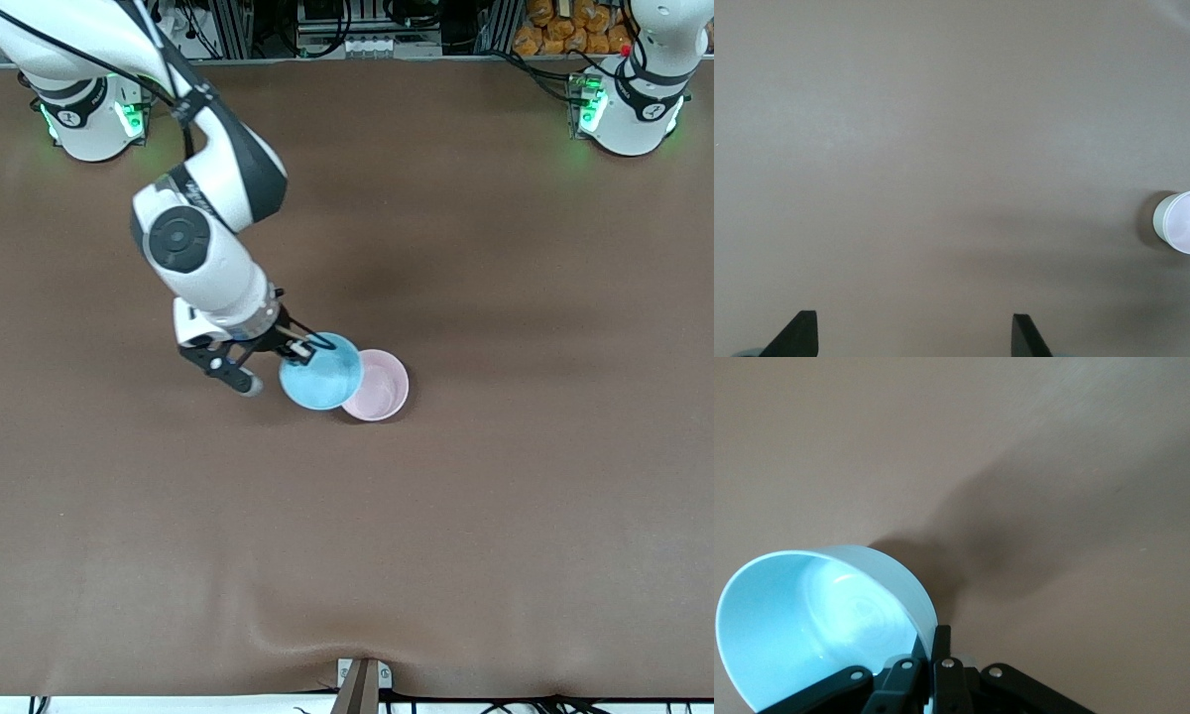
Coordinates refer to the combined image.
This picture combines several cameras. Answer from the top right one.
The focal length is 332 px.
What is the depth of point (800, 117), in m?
0.607
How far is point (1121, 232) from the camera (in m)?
0.653
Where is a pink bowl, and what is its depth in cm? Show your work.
Position in the image: (1182, 222)
Opposite edges: (1178, 193), (1178, 251)
Span in pixels = 251 - 193 = 58 px
Real span: about 10.9 cm
Distance from the camera = focal length * real span / span in pixels = 332 * 10.9 / 58 = 62.4 cm
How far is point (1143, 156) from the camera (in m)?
0.635
